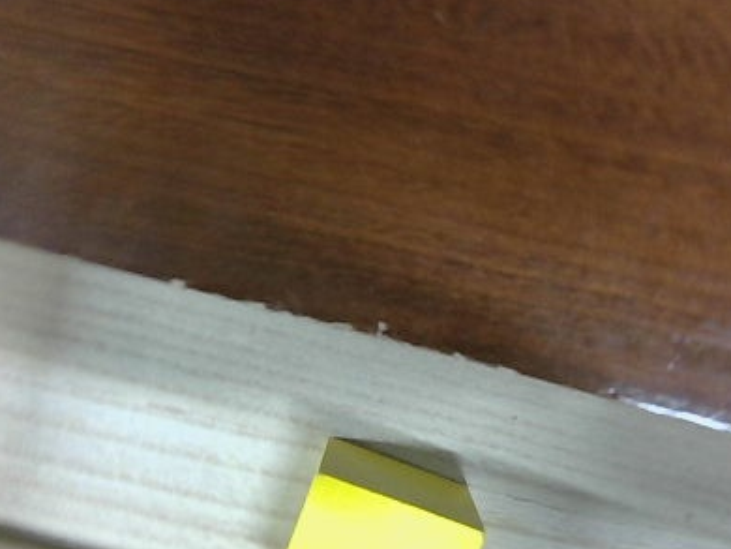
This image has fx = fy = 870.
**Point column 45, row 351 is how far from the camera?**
0.293 metres

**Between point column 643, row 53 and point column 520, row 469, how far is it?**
0.145 metres

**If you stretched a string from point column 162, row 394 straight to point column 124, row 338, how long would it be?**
0.023 metres

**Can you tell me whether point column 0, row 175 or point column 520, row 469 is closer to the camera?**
point column 0, row 175

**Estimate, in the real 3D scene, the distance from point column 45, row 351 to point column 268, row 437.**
0.081 metres

